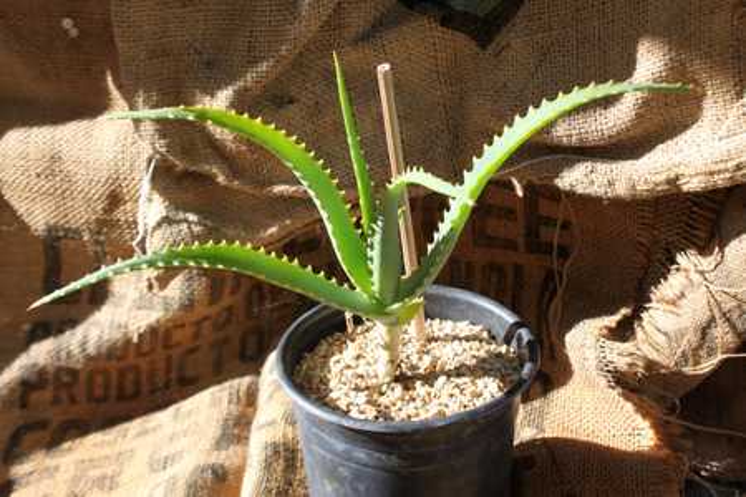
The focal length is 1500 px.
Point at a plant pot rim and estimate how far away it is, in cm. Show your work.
Location: (415, 424)
Endpoints: (285, 391), (537, 358)
Size in the image = √((537 − 285)² + (391 − 358)²) = 254 px
Physical size ≈ 17.0 cm
Distance from the camera = focal length × physical size / size in the image = 1500 × 17.0 / 254 = 100.4 cm
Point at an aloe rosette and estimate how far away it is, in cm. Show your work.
Location: (340, 226)
Endpoints: (32, 305), (683, 86)
Size in the image = √((683 − 32)² + (305 − 86)²) = 687 px
Physical size ≈ 44.2 cm
Distance from the camera = focal length × physical size / size in the image = 1500 × 44.2 / 687 = 96.5 cm
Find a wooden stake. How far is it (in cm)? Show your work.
Location: (397, 169)
Endpoints: (383, 67), (423, 342)
Size in the image = √((423 − 383)² + (342 − 67)²) = 278 px
Physical size ≈ 18.3 cm
Distance from the camera = focal length × physical size / size in the image = 1500 × 18.3 / 278 = 98.7 cm
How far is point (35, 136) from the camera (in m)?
1.28
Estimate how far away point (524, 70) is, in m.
1.14
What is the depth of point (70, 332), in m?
1.28
